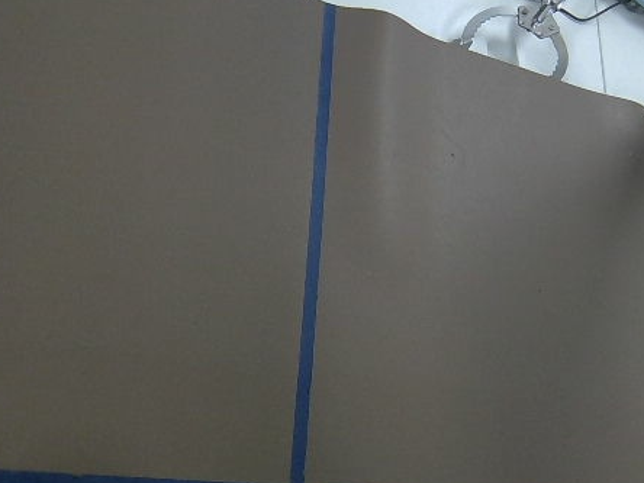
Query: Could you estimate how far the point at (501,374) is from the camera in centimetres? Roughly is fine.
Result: 52cm
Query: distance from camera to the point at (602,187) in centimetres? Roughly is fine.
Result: 63cm
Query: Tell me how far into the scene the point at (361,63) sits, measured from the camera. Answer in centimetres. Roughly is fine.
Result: 58cm
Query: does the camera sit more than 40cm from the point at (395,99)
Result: Yes
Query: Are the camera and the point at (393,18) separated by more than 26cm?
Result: Yes
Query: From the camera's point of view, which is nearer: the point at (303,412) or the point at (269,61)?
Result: The point at (303,412)
